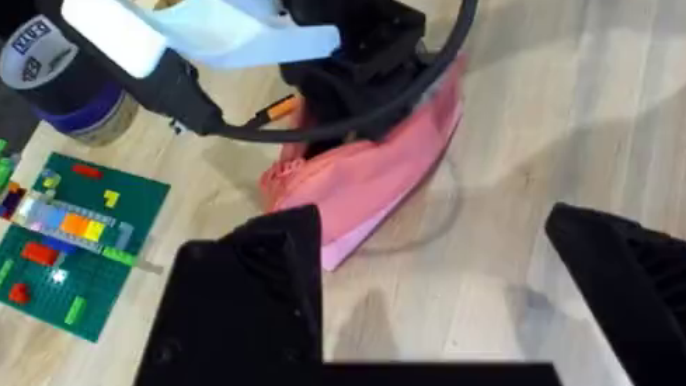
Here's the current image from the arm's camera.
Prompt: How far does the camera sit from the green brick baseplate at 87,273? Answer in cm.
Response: approximately 47.9cm

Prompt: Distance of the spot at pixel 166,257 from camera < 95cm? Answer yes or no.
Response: yes

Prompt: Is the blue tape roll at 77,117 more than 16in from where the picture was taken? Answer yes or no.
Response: yes

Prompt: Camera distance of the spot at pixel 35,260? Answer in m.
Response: approximately 0.474m

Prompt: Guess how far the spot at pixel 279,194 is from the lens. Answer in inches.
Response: approximately 14.7in

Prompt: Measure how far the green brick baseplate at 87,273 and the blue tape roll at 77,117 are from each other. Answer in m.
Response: approximately 0.156m

